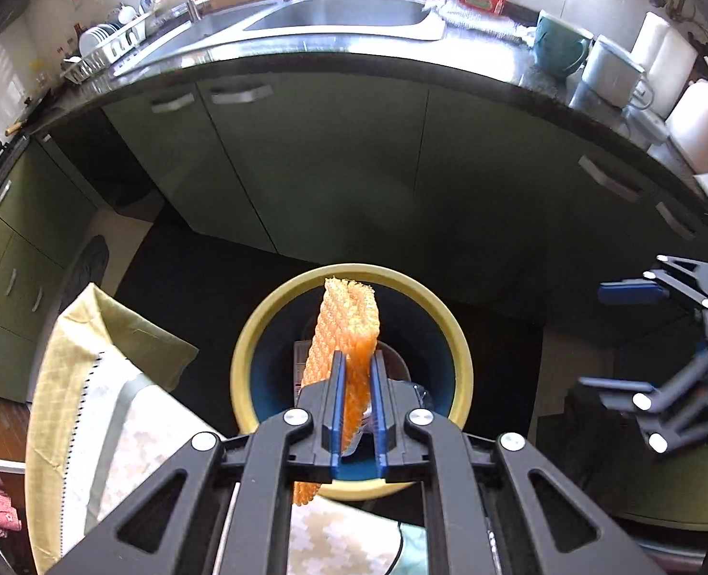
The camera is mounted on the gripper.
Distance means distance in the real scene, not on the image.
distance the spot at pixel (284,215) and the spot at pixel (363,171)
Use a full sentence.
Between the spot at pixel (284,215) and the spot at pixel (363,171), the distance is 30.9 cm.

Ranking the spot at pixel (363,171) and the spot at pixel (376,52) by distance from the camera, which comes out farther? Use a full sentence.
In this photo, of the spot at pixel (363,171) and the spot at pixel (376,52), the more distant one is the spot at pixel (363,171).

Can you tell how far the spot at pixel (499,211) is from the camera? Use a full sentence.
The spot at pixel (499,211) has a depth from the camera of 47.5 cm.

